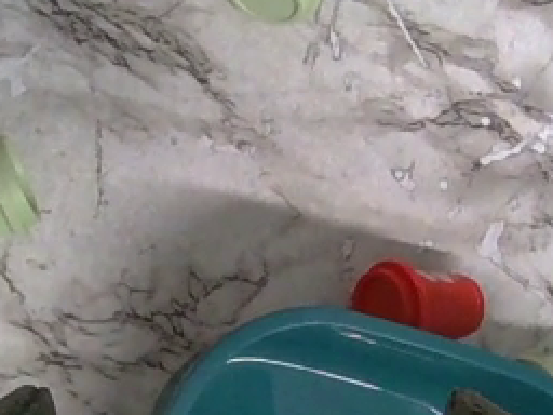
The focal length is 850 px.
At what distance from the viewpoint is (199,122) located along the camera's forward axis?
31.4 centimetres

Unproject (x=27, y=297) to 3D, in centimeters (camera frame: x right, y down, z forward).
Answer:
(-8.5, 3.1, 28.5)

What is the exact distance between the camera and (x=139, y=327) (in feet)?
0.976

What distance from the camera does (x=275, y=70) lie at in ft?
1.074

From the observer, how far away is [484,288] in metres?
0.351

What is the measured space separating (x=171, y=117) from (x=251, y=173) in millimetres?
36

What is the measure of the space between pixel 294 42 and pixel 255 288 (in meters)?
0.095

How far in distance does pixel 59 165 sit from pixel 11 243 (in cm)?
3.2

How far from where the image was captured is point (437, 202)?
1.138 ft

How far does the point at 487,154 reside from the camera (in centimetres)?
35.8

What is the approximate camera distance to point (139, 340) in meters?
0.297

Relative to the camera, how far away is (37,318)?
0.285m

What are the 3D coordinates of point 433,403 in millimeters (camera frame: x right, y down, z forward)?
(62, 77, 329)

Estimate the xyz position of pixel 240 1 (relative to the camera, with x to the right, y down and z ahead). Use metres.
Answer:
(-0.013, -0.074, 0.316)

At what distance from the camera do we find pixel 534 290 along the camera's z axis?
0.360 m

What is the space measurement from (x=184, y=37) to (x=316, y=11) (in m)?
0.055
